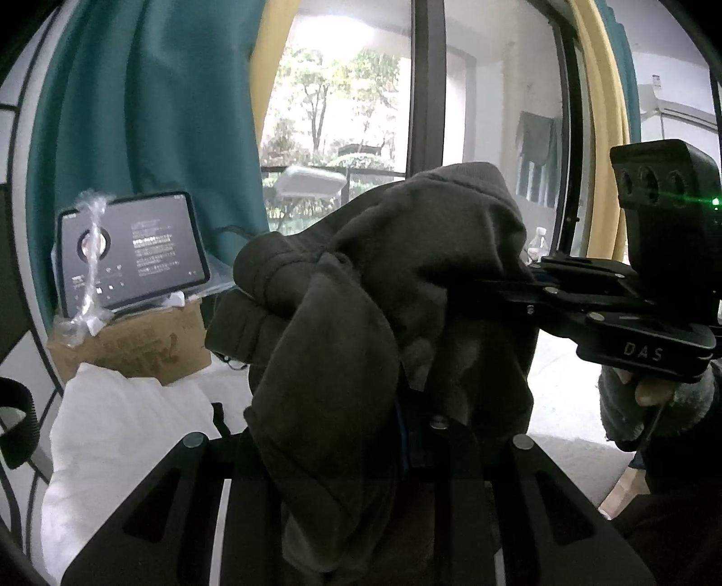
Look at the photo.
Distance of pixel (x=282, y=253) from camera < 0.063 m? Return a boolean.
false

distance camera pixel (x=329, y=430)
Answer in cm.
7.4 cm

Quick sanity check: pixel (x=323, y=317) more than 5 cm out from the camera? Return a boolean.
true

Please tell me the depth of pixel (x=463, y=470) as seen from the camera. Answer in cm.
5.7 cm

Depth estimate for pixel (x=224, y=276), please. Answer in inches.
14.5 in

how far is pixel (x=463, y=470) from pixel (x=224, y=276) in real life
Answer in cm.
39.0 cm

